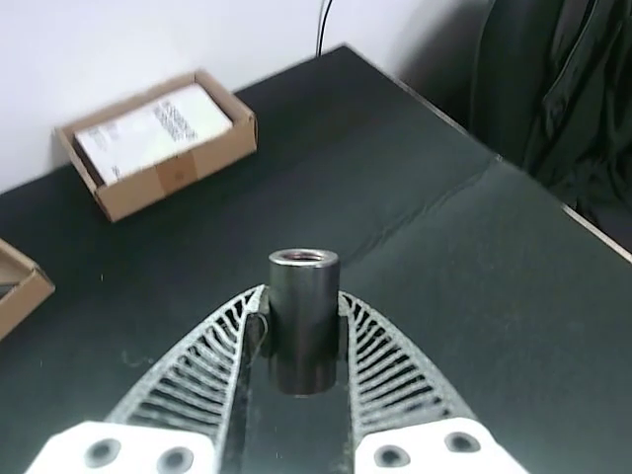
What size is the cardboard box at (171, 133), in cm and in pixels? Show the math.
Physical size ≈ 18.9 cm
Opposite edges: (81, 177), (240, 100)
Apparent size = sqrt((240 - 81)^2 + (177 - 100)^2) = 177 px
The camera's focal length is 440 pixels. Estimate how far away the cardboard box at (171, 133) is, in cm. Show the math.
Depth = focal length * physical size / apparent size = 440 * 18.9 / 177 = 47.0 cm
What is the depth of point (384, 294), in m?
0.443
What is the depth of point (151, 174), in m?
0.463
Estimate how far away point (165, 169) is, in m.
0.470
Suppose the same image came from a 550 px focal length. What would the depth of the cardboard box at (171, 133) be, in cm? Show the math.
Depth = focal length * physical size / apparent size = 550 * 18.9 / 177 = 58.7 cm
